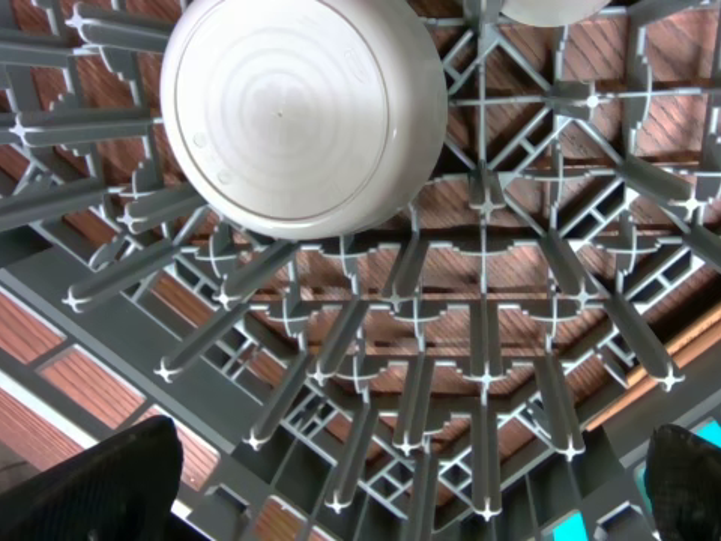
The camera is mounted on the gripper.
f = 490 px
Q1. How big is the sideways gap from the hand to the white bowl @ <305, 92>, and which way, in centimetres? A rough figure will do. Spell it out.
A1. left: four centimetres

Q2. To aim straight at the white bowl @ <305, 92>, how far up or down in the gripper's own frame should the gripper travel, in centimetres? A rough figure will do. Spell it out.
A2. up: five centimetres

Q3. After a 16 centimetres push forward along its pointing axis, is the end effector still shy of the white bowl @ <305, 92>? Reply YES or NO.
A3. NO

